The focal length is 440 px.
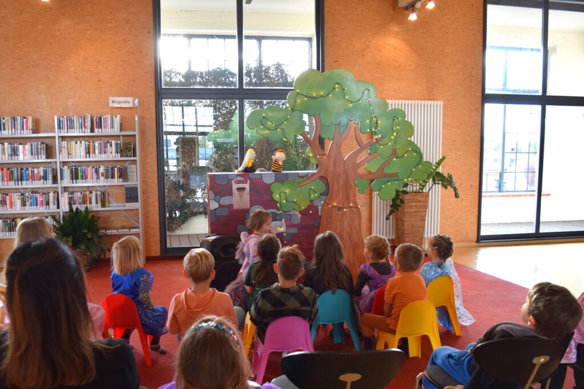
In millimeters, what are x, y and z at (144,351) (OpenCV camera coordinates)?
(-995, 1054, 2990)

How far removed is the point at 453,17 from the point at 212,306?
599 centimetres

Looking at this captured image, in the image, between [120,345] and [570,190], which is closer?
[120,345]

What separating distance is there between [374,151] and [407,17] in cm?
341

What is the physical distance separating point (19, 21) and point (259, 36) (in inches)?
119

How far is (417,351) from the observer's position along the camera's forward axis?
2830 millimetres

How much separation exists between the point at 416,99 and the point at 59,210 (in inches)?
204

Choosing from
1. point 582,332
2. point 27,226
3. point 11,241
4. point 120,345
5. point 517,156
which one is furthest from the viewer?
point 517,156

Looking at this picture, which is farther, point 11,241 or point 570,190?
point 570,190

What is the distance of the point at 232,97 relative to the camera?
6.21 m

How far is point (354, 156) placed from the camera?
4.11 meters

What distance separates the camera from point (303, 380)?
1593 mm

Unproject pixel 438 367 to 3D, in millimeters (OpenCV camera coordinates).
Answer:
(713, 843, 2170)

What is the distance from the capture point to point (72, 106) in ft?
18.9

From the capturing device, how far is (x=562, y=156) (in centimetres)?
759

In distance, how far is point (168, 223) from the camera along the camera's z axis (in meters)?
6.27

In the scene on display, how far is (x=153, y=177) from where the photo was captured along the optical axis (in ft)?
19.9

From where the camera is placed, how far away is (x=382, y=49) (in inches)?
255

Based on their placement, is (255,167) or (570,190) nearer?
(255,167)

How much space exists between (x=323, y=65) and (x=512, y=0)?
10.6 ft

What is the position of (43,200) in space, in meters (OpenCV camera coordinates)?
(-3.16, 0.08, 5.65)

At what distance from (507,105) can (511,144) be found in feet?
2.03

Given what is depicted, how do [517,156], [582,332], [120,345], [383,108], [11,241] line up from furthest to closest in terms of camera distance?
[517,156] → [11,241] → [383,108] → [582,332] → [120,345]
